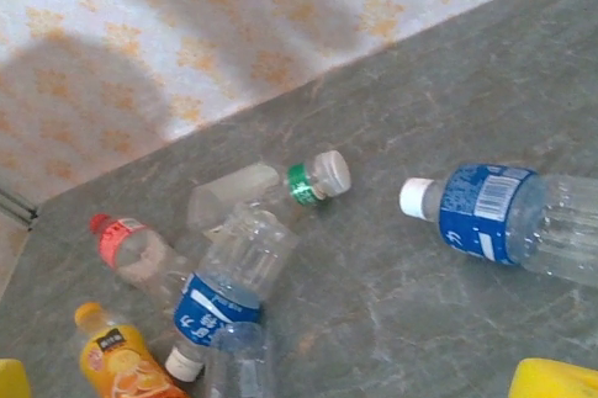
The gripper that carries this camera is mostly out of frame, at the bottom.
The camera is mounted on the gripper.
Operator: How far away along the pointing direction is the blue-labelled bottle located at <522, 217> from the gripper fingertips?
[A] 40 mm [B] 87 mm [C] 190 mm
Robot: C
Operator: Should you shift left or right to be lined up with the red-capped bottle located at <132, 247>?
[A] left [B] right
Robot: A
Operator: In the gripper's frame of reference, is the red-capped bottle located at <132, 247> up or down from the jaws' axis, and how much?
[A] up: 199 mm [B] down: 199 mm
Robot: B
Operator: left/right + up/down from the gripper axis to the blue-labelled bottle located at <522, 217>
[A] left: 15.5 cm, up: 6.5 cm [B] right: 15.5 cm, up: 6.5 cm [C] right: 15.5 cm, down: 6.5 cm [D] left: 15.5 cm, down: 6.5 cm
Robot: C
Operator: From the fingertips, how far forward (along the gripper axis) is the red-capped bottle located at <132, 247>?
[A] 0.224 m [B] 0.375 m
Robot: B
